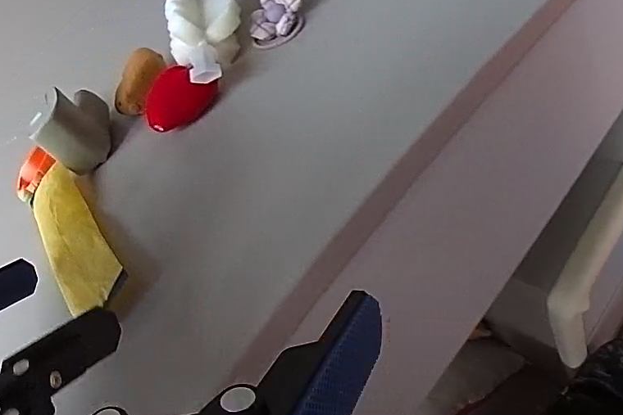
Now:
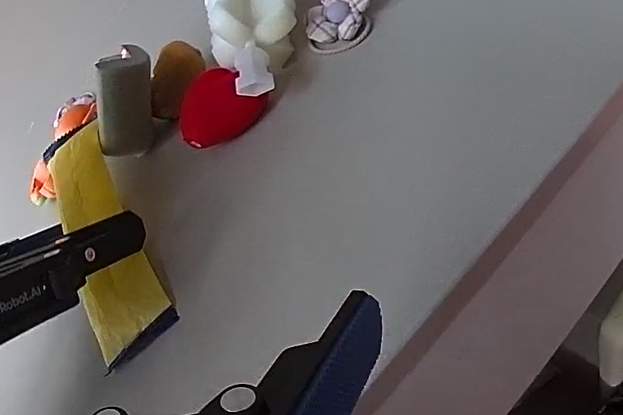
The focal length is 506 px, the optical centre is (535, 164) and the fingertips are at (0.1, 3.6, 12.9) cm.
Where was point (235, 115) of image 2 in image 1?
[191, 104]
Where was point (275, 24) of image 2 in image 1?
[223, 25]
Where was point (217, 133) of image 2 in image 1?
[177, 117]
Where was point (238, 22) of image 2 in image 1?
[192, 26]
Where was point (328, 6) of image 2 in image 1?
[267, 9]
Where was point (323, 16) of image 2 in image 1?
[263, 17]
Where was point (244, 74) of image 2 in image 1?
[197, 67]
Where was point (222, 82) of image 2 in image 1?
[179, 75]
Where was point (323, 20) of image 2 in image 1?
[263, 20]
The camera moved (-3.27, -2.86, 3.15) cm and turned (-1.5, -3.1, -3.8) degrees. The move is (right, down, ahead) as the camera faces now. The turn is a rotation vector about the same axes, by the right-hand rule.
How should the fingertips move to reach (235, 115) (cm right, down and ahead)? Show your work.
In image 1: (191, 104)
Lens distortion: too large to triangulate
Estimated depth ~ 20.4 cm
Right of the camera ~ -13.9 cm
Down from the camera ~ -2.3 cm
Offset = (right, down, depth) - fingertips = (-13.9, -2.3, 20.4) - (0.1, 3.6, 12.9) = (-14.0, -5.9, 7.5) cm
If I closed now, would that point be between the fingertips? no
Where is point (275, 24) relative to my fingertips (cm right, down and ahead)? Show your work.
In image 1: (223, 25)
Lens distortion: too large to triangulate
Estimated depth ~ 21.6 cm
Right of the camera ~ -12.6 cm
Down from the camera ~ -6.8 cm
Offset = (right, down, depth) - fingertips = (-12.6, -6.8, 21.6) - (0.1, 3.6, 12.9) = (-12.7, -10.4, 8.7) cm
If I closed now, would that point be between the fingertips? no
